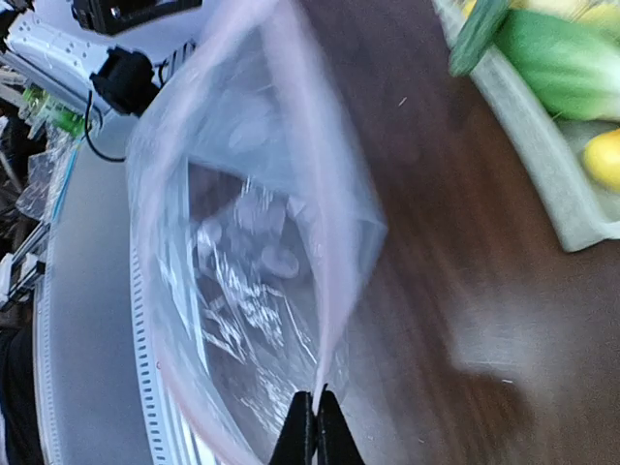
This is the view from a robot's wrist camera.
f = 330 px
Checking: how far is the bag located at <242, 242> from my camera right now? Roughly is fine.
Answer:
~33 cm
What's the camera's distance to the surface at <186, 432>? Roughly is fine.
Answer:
~30 cm
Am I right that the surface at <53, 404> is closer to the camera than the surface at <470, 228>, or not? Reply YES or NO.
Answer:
NO
